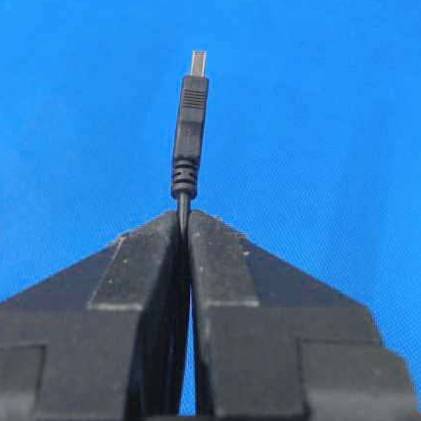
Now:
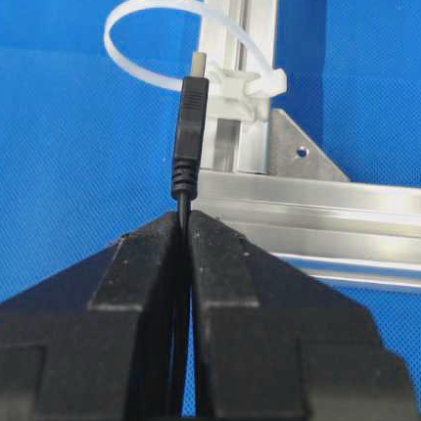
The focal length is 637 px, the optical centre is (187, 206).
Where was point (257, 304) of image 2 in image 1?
on the gripper
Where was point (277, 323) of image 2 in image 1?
on the gripper
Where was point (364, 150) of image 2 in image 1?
out of view
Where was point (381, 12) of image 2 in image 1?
out of view
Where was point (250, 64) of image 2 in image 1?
out of view
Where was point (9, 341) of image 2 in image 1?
on the gripper
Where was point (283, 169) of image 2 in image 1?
out of view
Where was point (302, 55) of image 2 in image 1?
out of view
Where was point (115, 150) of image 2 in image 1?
out of view
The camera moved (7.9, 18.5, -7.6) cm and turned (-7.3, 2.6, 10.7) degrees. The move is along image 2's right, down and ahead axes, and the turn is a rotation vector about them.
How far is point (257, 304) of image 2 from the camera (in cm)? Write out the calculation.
In image 1: it moves with the camera, so can't triangulate
Depth ≈ 8.5 cm
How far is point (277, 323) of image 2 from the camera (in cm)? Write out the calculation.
In image 1: it moves with the camera, so can't triangulate
Depth ≈ 7.9 cm
